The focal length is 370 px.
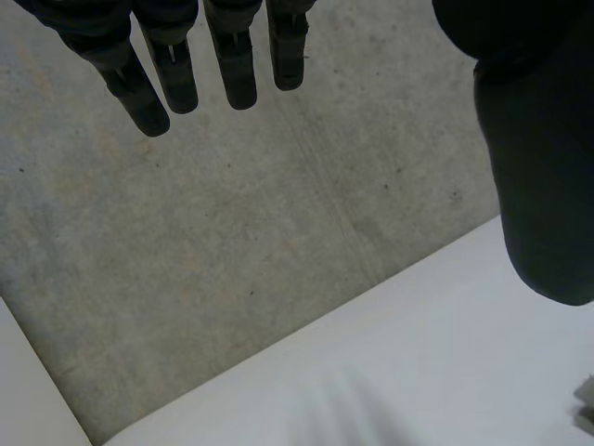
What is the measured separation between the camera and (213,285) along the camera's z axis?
0.64 metres

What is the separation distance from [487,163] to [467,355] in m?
0.47

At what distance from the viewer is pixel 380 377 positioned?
1.269 feet

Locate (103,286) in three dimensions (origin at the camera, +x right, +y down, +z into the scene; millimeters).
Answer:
(-333, 104, 621)

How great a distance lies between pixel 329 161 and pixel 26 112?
515mm

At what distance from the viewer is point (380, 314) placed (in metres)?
0.54

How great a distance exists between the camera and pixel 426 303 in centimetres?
49.7

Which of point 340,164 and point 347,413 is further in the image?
point 340,164

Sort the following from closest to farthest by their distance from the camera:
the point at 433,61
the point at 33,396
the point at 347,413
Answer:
the point at 347,413 → the point at 33,396 → the point at 433,61

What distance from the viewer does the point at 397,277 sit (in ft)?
2.15

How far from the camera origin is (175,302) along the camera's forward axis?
2.085ft

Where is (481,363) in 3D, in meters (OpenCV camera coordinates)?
(0.168, 0.126, 0.332)

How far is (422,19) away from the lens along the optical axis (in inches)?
26.37

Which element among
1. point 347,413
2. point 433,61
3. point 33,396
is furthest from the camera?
point 433,61

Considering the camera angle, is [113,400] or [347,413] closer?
[347,413]

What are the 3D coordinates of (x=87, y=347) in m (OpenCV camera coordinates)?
(-0.361, 0.208, 0.621)

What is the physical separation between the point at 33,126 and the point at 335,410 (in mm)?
636

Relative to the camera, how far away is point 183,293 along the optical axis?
636 mm

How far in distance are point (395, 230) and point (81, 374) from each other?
610mm

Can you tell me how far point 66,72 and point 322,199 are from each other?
48.2 cm

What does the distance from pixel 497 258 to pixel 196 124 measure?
52.5 centimetres

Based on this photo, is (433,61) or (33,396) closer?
(33,396)

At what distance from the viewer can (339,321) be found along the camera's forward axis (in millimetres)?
594
